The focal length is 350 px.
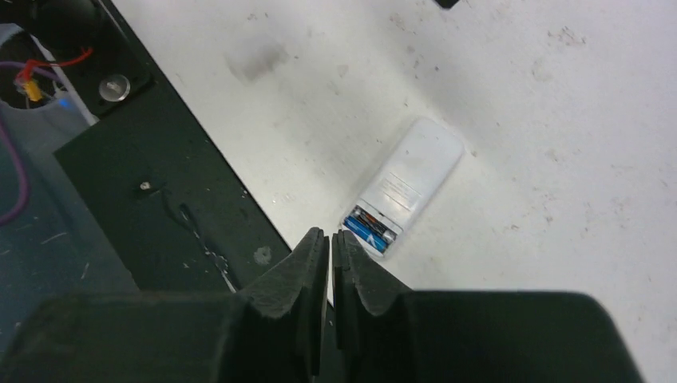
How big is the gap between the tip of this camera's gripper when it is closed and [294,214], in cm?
18.1

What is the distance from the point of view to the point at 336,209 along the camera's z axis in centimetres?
32.7

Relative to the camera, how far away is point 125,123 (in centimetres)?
34.6

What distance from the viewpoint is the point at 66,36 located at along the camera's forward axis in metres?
0.328

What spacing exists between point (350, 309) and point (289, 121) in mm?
284

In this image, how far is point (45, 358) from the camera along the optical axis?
0.097 ft

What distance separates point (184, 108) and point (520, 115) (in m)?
0.333

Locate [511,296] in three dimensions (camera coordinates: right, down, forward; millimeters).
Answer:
(17, 10, 34)

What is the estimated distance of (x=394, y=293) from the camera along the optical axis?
0.079 meters

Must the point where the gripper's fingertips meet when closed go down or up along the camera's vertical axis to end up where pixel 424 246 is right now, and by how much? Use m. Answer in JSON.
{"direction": "down", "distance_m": 0.032}

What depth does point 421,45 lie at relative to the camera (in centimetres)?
35.2

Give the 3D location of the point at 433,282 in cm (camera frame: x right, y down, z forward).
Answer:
(8.8, 8.2, 31.2)

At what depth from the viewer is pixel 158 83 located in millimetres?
354

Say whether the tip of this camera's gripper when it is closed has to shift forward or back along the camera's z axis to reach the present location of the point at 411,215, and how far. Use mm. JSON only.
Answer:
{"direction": "forward", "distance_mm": 157}

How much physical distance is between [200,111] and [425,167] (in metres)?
0.227

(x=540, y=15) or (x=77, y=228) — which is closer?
(x=77, y=228)

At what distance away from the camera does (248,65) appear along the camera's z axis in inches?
13.95

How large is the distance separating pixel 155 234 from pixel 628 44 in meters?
0.504

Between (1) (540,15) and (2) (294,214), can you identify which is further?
(1) (540,15)

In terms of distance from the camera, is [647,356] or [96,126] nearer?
[647,356]

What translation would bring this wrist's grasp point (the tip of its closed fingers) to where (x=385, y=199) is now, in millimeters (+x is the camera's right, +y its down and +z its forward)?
(47, -11, 160)

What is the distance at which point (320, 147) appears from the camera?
0.337 meters

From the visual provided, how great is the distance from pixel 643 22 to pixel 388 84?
0.270 meters

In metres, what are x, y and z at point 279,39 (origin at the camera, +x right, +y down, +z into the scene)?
(-0.059, -0.157, 0.358)

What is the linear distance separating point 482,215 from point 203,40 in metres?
0.331
